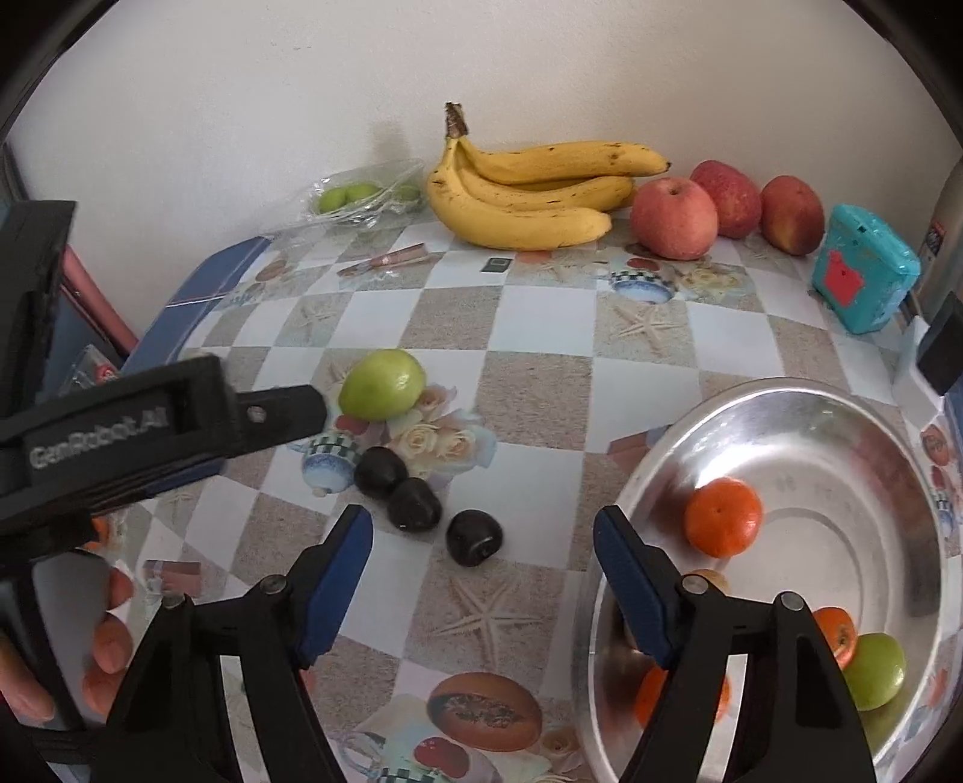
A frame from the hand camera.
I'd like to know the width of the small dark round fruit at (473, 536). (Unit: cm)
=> Roughly 2.6 centimetres.
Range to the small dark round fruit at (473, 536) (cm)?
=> I'd estimate 15.7 centimetres.
